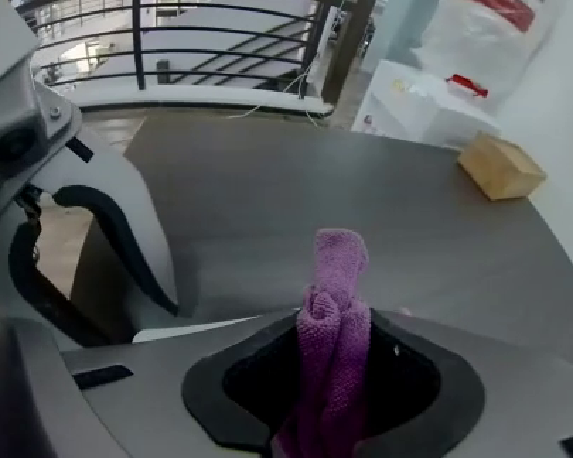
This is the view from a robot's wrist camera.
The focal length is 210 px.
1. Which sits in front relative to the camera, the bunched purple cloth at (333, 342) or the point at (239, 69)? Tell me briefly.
Going with the bunched purple cloth at (333, 342).
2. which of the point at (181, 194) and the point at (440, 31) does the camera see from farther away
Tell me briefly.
I'd go with the point at (440, 31).
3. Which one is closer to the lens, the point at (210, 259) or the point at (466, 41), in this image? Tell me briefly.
The point at (210, 259) is closer.
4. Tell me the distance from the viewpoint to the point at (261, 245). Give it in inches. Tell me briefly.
7.2 in or so.
